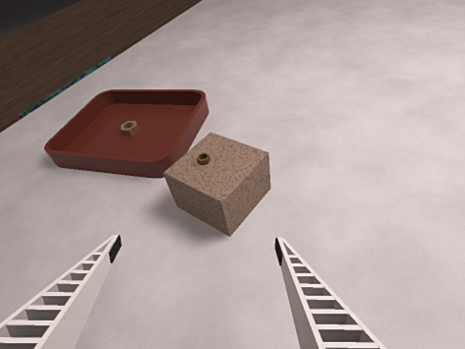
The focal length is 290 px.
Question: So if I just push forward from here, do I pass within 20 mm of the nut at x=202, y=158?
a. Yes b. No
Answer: a

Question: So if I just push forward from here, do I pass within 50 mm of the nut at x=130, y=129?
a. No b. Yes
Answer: a

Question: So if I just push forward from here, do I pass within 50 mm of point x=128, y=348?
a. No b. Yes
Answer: a

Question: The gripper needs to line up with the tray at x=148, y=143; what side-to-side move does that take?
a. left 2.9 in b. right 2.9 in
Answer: a

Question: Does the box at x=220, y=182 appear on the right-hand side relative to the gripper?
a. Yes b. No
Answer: a

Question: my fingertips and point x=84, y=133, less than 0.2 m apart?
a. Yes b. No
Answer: b

